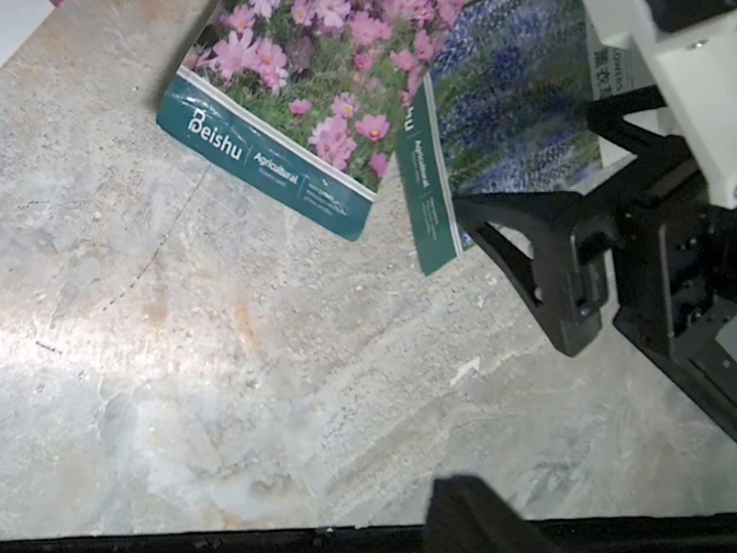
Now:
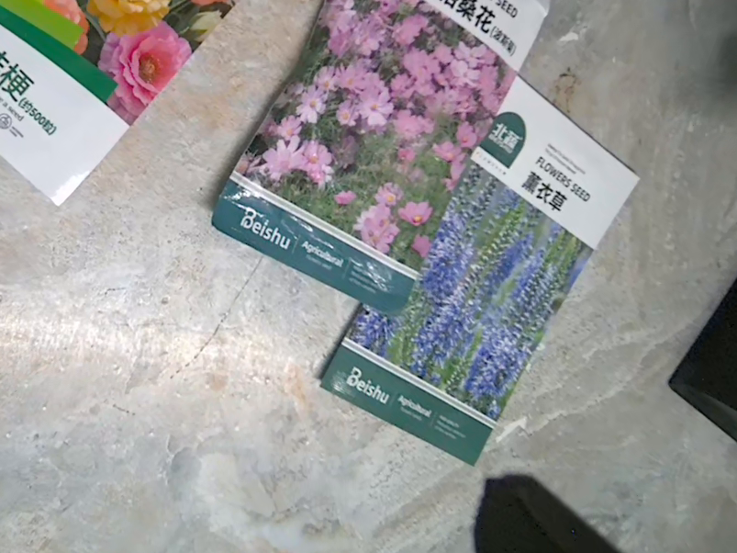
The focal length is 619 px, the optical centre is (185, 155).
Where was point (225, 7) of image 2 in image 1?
out of view
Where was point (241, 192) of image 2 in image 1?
[189, 90]
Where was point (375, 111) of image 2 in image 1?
[332, 11]
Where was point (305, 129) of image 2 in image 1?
[258, 22]
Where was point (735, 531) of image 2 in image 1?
[674, 477]
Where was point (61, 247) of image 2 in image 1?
out of view
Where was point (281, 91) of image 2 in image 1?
out of view
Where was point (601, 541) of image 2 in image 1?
on the gripper
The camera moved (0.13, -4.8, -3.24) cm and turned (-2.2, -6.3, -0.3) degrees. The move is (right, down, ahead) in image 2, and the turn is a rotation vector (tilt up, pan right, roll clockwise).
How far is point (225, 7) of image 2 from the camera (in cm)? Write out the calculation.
Match in image 1: out of view, so can't triangulate
Depth: about 26.1 cm
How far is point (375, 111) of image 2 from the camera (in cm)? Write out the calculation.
Match in image 1: (332, 11)
Lens distortion: small, but non-square pixels can throw off triangulation
Depth: about 28.4 cm
